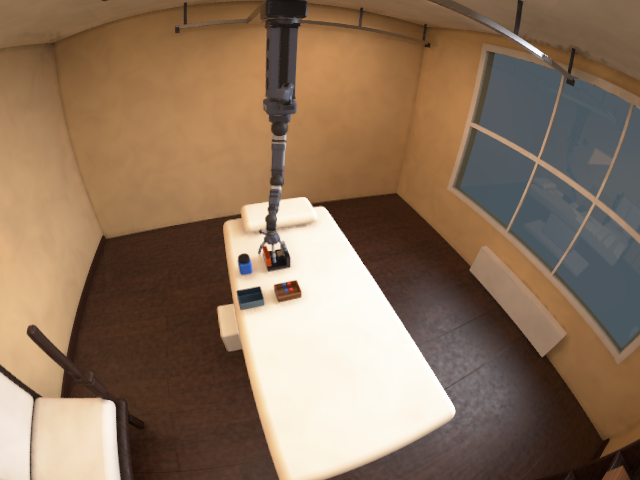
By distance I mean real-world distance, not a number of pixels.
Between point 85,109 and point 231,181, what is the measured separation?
2097mm

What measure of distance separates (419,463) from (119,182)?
4.142 meters

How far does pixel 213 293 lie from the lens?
2.562 meters

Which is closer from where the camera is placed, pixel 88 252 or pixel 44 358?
pixel 44 358

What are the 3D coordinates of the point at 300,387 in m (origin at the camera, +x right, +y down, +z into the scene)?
(-0.094, 0.713, 1.195)

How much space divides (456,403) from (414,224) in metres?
2.506

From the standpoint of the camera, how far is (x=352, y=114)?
10.831 feet

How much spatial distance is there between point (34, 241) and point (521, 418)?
14.900 ft

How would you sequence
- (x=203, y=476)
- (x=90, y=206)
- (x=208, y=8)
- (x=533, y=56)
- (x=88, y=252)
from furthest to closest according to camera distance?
(x=90, y=206) > (x=88, y=252) > (x=208, y=8) > (x=533, y=56) > (x=203, y=476)

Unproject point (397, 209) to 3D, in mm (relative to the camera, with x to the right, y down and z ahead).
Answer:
(1167, -459, 4010)

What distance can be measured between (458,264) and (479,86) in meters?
2.146

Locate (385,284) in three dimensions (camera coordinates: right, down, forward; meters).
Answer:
(0.691, 0.469, 2.816)

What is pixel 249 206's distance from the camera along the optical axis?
2209mm

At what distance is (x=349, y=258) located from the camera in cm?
194.3

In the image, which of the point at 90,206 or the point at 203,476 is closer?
the point at 203,476

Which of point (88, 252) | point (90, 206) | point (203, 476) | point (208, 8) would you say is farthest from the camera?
point (90, 206)

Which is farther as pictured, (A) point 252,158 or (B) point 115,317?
(A) point 252,158

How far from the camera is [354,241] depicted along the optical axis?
334.6 cm

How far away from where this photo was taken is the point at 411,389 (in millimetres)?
1196

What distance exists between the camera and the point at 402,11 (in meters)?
2.119

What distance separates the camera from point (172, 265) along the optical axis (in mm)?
2802

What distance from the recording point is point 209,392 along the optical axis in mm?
1783

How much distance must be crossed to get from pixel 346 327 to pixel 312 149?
2.579 metres
